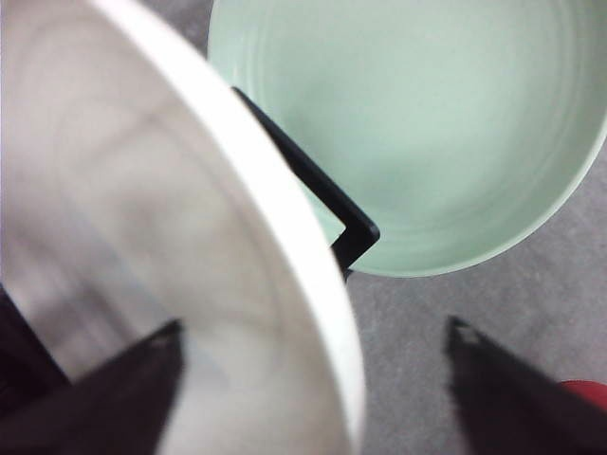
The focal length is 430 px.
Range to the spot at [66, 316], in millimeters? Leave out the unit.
214
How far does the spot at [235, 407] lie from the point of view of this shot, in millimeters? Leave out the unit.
163
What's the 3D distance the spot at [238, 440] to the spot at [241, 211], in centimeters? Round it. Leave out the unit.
10
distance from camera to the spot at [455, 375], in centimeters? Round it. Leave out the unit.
11
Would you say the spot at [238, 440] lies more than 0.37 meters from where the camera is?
nope
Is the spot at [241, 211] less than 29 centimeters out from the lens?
yep
